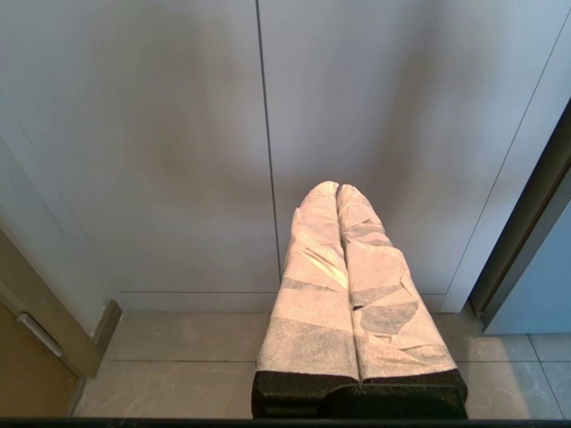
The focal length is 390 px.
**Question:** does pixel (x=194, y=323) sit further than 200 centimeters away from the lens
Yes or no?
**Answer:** No

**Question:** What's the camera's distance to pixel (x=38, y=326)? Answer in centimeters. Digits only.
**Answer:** 78

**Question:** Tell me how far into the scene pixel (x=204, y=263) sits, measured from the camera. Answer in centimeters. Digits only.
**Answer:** 99

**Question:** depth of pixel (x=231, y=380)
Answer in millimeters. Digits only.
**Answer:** 1022

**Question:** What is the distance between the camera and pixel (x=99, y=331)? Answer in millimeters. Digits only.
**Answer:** 1034

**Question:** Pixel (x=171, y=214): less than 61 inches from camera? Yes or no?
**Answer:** Yes

